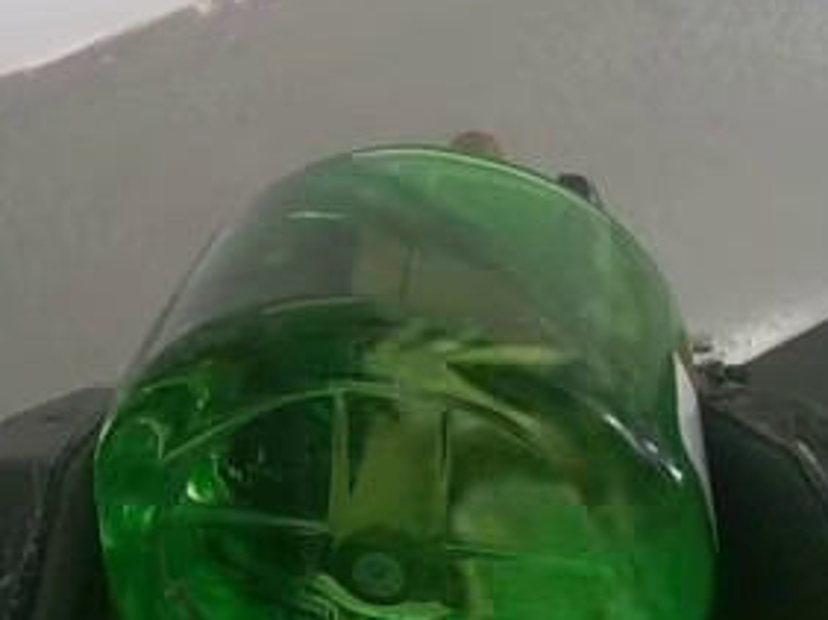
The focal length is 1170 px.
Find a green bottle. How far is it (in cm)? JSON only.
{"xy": [406, 500], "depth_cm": 7.6}
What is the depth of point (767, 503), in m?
0.077
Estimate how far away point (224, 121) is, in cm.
65.4
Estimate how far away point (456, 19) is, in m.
0.671
